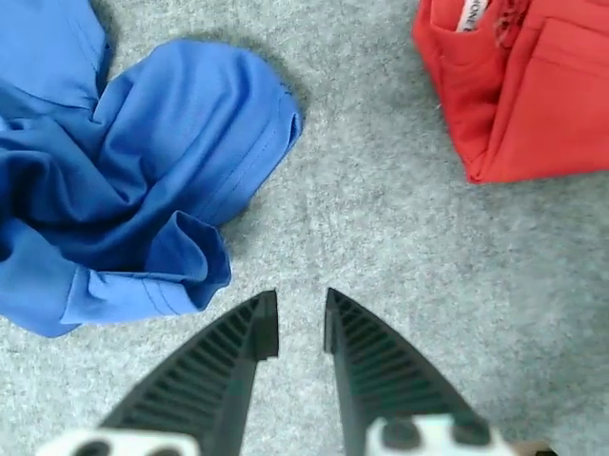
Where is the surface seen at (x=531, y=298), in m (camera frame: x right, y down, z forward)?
(0.127, 0.039, 0.240)

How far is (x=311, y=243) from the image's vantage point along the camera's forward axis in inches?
9.94

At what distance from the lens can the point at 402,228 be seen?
0.800 feet

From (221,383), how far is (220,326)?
0.023m

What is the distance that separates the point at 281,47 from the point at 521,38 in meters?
0.120

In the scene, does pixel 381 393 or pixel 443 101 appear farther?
pixel 443 101

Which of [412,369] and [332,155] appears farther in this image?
[332,155]

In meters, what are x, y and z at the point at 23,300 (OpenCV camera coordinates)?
(-0.110, 0.028, 0.169)

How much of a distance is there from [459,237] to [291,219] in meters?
0.095

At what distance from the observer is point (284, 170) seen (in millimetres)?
248

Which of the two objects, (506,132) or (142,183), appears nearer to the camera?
(506,132)

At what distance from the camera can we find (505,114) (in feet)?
0.678

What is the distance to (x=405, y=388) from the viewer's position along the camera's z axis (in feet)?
0.291

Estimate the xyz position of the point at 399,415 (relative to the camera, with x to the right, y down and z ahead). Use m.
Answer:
(0.018, 0.035, 0.081)

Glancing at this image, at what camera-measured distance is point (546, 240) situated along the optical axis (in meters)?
0.234

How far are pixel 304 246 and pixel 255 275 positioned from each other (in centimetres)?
3.6

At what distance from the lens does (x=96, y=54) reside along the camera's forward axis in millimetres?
242

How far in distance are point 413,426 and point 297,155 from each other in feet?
0.617

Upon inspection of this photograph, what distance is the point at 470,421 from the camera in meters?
0.078

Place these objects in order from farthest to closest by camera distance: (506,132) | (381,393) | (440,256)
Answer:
(440,256)
(506,132)
(381,393)

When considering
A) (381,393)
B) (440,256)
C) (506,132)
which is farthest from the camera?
(440,256)

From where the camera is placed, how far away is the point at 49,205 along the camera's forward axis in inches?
8.89

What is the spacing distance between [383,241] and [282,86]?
10.2 cm
